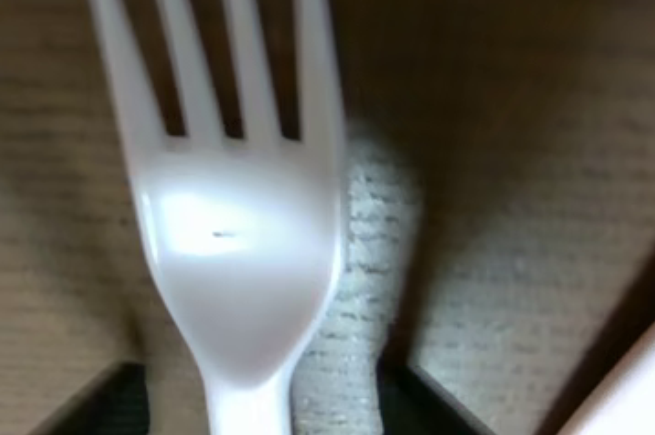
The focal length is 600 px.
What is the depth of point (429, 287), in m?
0.081
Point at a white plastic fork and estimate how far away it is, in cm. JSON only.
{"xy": [238, 198], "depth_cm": 6.8}
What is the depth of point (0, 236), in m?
0.080
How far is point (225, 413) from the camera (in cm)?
9.1
